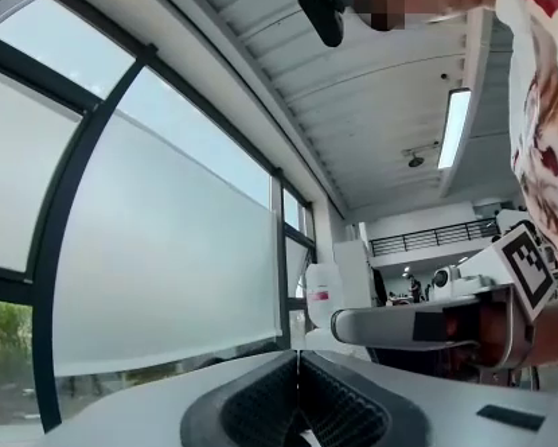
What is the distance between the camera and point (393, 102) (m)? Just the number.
1.94

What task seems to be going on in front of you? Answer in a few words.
Unclear, perhaps handling patterned fabric

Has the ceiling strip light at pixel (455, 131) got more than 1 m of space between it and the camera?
Yes

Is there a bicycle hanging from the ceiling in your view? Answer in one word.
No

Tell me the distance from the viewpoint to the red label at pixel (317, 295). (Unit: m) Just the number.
1.38

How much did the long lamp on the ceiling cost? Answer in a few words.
Can't tell from a photo

